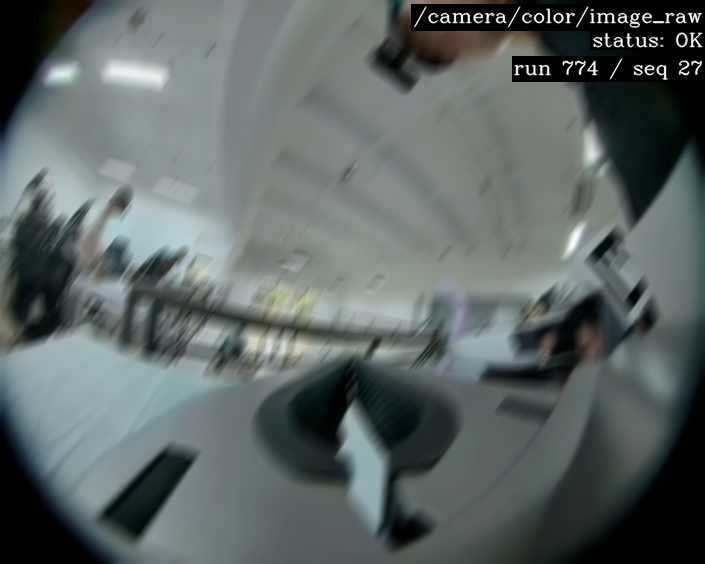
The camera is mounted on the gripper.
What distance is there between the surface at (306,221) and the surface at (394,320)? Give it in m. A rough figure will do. 4.4
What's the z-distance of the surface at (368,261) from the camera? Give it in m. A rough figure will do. 6.7
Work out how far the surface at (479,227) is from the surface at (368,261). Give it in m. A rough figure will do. 4.2
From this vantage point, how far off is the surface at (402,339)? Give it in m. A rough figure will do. 1.5
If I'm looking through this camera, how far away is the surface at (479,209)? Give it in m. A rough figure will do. 2.8
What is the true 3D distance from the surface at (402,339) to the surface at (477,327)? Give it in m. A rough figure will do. 5.0
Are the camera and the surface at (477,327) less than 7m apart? Yes
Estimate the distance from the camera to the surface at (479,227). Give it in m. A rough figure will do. 3.3
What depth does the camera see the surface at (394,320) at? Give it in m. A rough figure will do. 5.7
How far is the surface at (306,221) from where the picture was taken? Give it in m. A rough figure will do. 4.7
